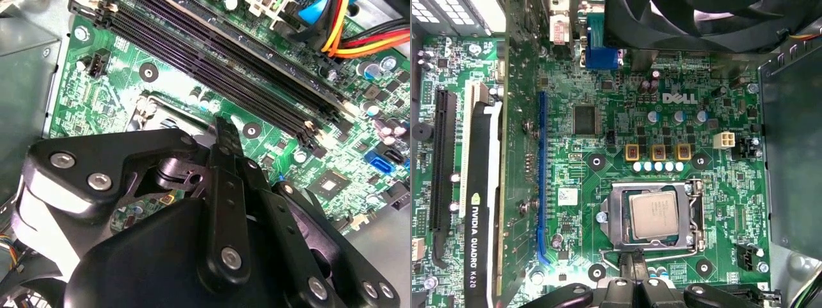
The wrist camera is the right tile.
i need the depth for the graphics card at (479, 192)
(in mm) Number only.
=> 102
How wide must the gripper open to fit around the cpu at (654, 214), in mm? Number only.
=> 31
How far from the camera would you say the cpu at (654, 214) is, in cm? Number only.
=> 17.3
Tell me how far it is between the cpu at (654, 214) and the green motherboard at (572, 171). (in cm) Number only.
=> 6.3
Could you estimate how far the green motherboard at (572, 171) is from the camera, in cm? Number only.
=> 17.6
